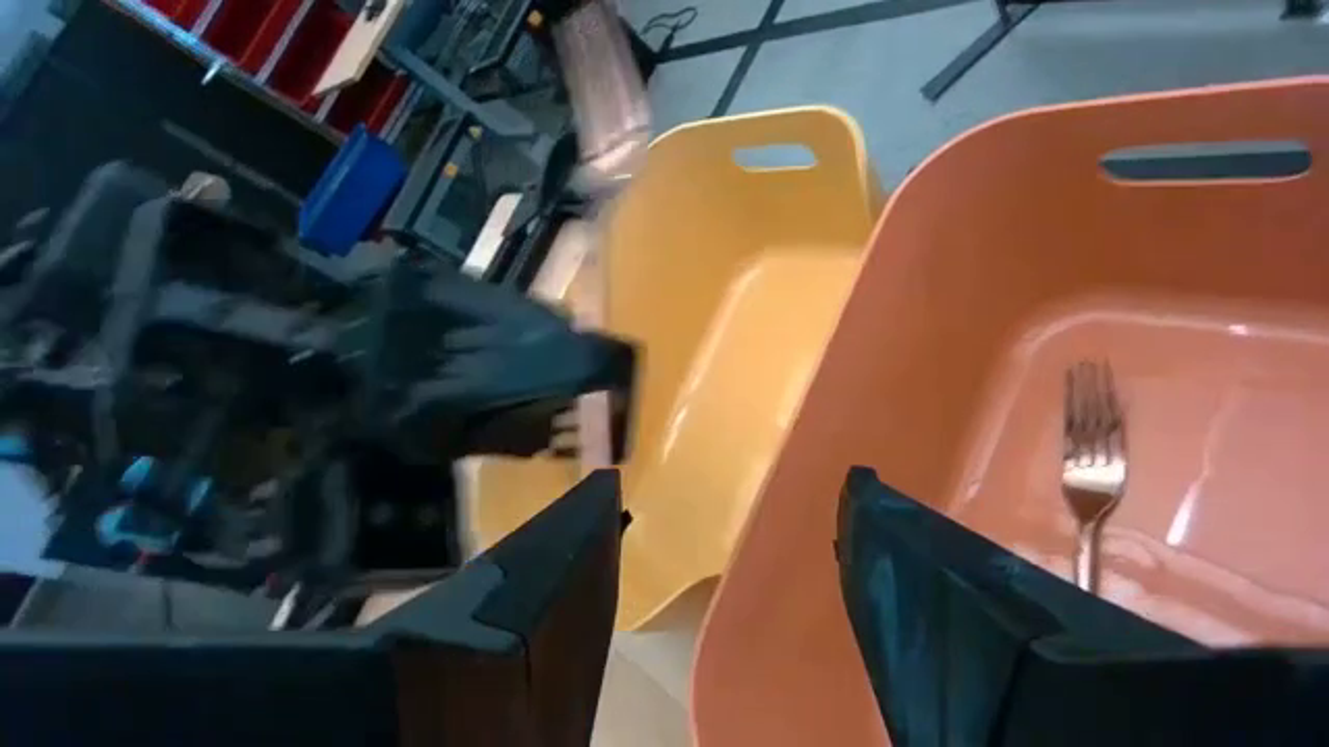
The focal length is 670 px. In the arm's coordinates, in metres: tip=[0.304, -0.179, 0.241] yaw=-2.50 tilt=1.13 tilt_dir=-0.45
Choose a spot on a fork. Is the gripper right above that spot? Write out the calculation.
Fork: at (1091, 467)
Where the gripper would land: (1135, 676)
Offset right in the image: about 0.012 m (measured parallel to the ground, though from here the point appears left of the landing spot)
Offset up in the image: about 0.082 m
Image right, in the arm's axes = (cos(yaw), sin(yaw)) = (cos(-2.50), sin(-2.50)) = (-0.801, -0.598)
Image up, in the arm's axes = (-sin(yaw), cos(yaw)) = (0.598, -0.801)
Move = offset right * image right + offset up * image up = 0.012 * (-0.801, -0.598) + 0.082 * (0.598, -0.801) = (0.039, -0.073) m
Target = tip + move = (0.304, -0.179) + (0.039, -0.073) = (0.343, -0.252) m
Length of the move = sqrt(0.039^2 + (-0.073)^2) = 0.083 m
Lined up (within 0.02 m)? 0.083 >= 0.02, so no
